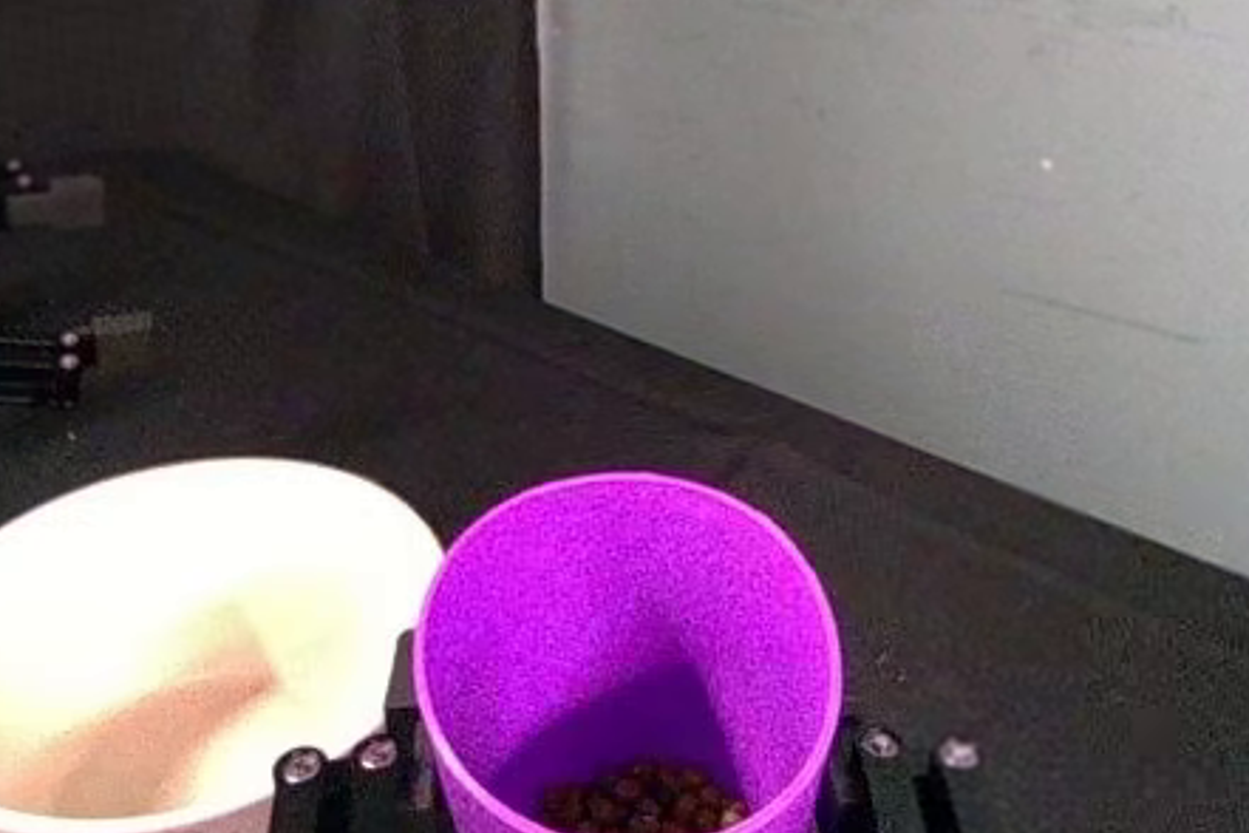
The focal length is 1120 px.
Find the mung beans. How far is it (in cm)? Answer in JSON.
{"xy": [632, 803], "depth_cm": 16.6}
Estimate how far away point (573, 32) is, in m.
0.924
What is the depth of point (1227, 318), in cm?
65.4
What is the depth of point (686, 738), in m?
0.170
